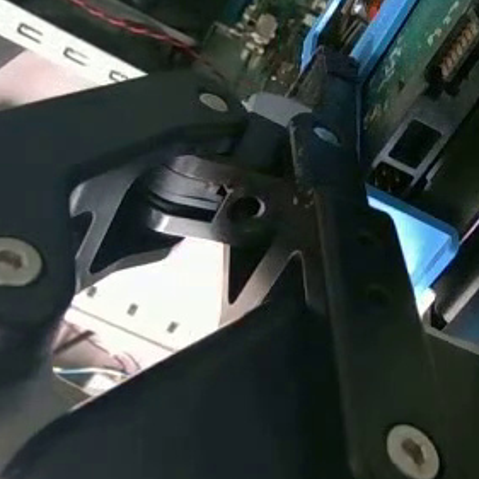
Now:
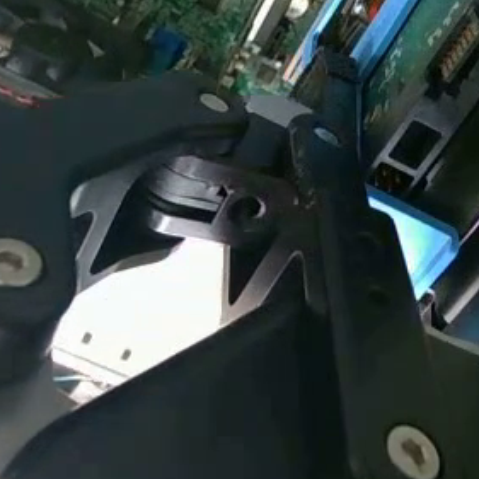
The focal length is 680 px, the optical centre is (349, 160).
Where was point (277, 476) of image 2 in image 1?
on the gripper
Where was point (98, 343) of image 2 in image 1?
[143, 315]
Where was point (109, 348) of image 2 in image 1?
[155, 320]
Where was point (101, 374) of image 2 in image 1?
[144, 348]
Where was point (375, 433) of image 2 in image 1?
on the gripper
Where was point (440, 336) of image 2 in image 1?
on the gripper
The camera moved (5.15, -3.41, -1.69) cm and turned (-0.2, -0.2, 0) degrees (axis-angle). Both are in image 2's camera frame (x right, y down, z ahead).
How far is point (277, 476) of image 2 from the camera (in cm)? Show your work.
Same point in image 1: it moves with the camera, so can't triangulate
Depth ≈ 6.3 cm
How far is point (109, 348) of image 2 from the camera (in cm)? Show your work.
Same point in image 1: (155, 320)
Lens distortion: small
Corrected for the turn = (155, 320) rotated by (0.2, 0.2, 0) degrees = (158, 317)
Shift in x = 158 - 109 = 49 px
Pixels from centre = 158 - 349 = -191 px
Depth = (focal length × move right - pixels from centre × move ahead) / shift = (680 × 5.15 - (-191) × (-1.69)) / 49 = (3502 - 322.79) / 49 = 3179.21 / 49 = 64.9 cm
